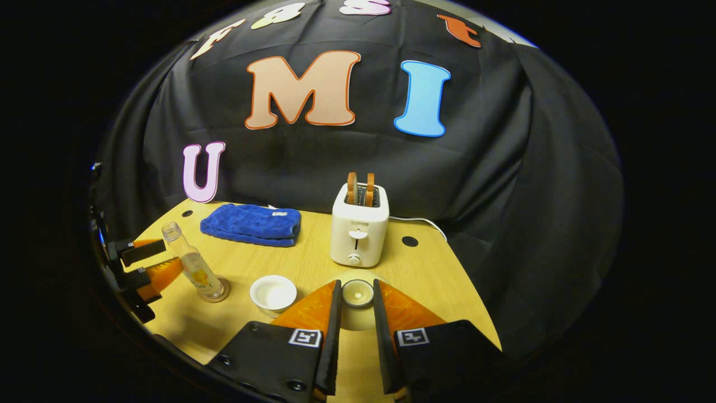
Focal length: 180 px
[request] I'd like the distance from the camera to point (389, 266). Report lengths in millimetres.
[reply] The camera sees point (389, 266) at a depth of 433 mm.
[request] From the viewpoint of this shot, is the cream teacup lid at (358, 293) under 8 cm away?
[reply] No
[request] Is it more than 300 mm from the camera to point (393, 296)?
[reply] No
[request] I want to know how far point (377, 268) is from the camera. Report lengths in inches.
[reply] Point (377, 268) has a depth from the camera of 16.7 in.
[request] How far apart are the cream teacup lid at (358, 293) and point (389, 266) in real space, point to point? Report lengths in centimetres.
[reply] A string stretched from the cream teacup lid at (358, 293) to point (389, 266) would measure 32.5 cm.
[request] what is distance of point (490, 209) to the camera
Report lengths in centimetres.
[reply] The z-distance from the camera to point (490, 209) is 56.1 cm.
